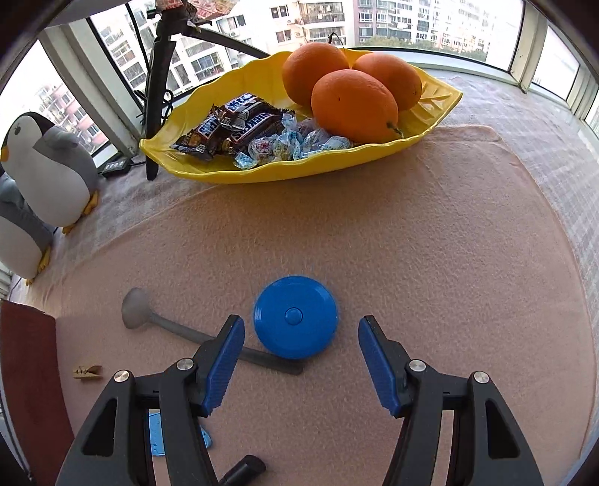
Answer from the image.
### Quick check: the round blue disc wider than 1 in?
yep

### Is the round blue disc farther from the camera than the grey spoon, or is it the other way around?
the grey spoon

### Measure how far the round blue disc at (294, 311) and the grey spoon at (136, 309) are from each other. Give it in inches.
5.3 in

